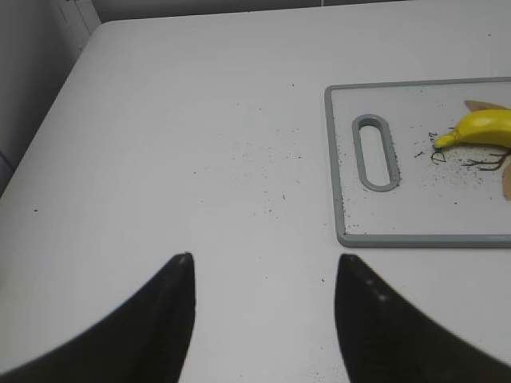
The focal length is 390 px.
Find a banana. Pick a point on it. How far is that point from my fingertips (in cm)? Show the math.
Where the fingertips would meet: at (265, 285), depth ≈ 12.0 cm
Banana: at (487, 127), depth ≈ 40.1 cm
Forward = object depth − fingertip depth = 40.1 − 12.0 = 28.1 cm
Right of the fingertips ≈ 23.0 cm
Down from the fingertips ≈ -8.5 cm
Distance = √(forward² + right² + down²) = √(28.1² + 23.0² + (-8.5)²) = 37.3 cm
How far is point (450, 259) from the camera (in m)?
0.351
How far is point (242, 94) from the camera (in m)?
0.519
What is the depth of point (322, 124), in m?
0.470
